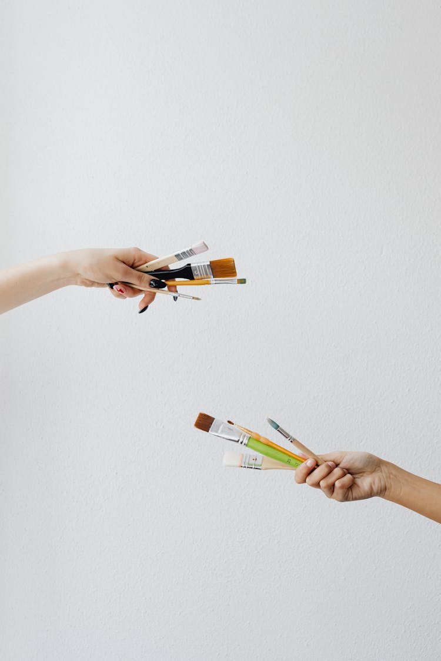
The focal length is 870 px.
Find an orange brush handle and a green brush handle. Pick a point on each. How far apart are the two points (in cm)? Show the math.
Orange brush handle: at (271, 443), depth: about 103.6 cm
Green brush handle: at (271, 453), depth: about 103.0 cm
Gap across the image: about 1.0 cm
Depth gap = 103.6 - 103.0 = 0.6 cm
Distance = sqrt(gap across the image^2 + depth gap^2) = sqrt(1.0^2 + 0.6^2) = 1.2 cm
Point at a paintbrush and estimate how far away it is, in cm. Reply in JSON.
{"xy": [242, 438], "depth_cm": 101.8}
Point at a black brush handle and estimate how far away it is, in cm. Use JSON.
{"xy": [174, 274], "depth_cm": 106.2}
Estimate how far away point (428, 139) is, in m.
1.188
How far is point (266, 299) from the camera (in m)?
1.239
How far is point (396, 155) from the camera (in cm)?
119.6
